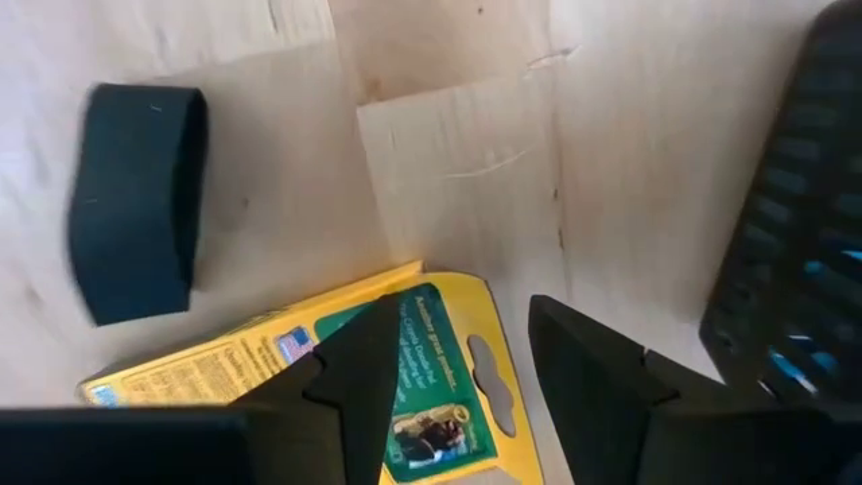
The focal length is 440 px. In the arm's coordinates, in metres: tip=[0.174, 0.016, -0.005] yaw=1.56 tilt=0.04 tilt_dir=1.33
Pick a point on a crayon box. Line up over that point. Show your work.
Crayon box: at (428, 357)
Where the gripper would land: (471, 315)
Error right in the picture: about -0.011 m
Error up in the picture: about -0.013 m
Picture right, in the arm's axes = (cos(yaw), sin(yaw)) = (cos(1.56), sin(1.56)) = (0.011, 1.000)
Picture up, in the arm's axes = (-sin(yaw), cos(yaw)) = (-1.000, 0.011)
Move = error right * picture right + error up * picture up = -0.011 * (0.011, 1.000) + (-0.013) * (-1.000, 0.011) = (0.013, -0.011) m
Target = tip + move = (0.174, 0.016) + (0.013, -0.011) = (0.187, 0.005) m
Length of the move = sqrt(0.013^2 + (-0.011)^2) = 0.017 m
Lined up before moving (within 0.02 m)? 0.017 < 0.02, so yes
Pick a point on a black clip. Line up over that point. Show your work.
Black clip: at (135, 202)
Where the gripper would land: (471, 315)
Error right in the picture: about -0.071 m
Error up in the picture: about 0.031 m
Picture right, in the arm's axes = (cos(yaw), sin(yaw)) = (cos(1.56), sin(1.56)) = (0.011, 1.000)
Picture up, in the arm's axes = (-sin(yaw), cos(yaw)) = (-1.000, 0.011)
Move = error right * picture right + error up * picture up = -0.071 * (0.011, 1.000) + 0.031 * (-1.000, 0.011) = (-0.032, -0.071) m
Target = tip + move = (0.174, 0.016) + (-0.032, -0.071) = (0.142, -0.055) m
Length of the move = sqrt((-0.032)^2 + (-0.071)^2) = 0.078 m
Lined up before moving (within 0.02 m)? 0.078 >= 0.02, so no
